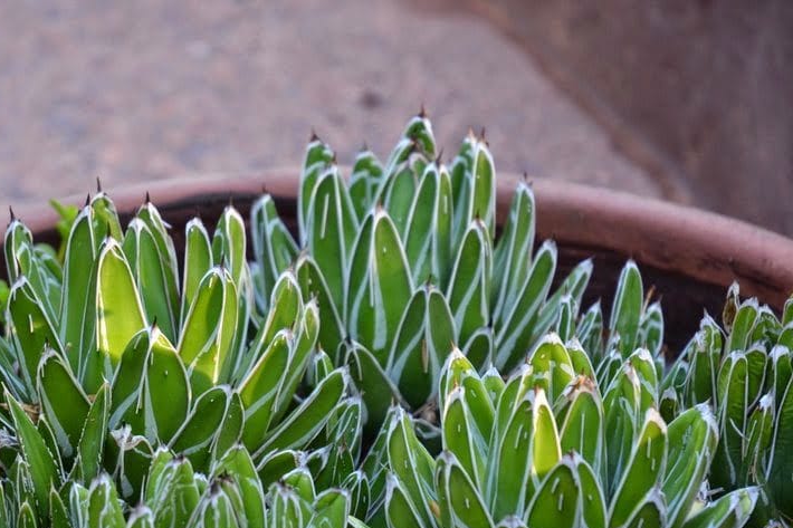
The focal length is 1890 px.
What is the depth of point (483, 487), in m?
0.866
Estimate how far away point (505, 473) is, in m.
0.853
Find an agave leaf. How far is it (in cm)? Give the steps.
Pixel: (84, 284)
Opposite edges: (84, 386), (99, 192)
Size in the image = √((99 − 84)² + (386 − 192)²) = 195 px
True size ≈ 9.7 cm
Distance = focal length × true size ÷ size in the image = 1890 × 9.7 ÷ 195 = 94.0 cm
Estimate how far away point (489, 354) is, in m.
1.000
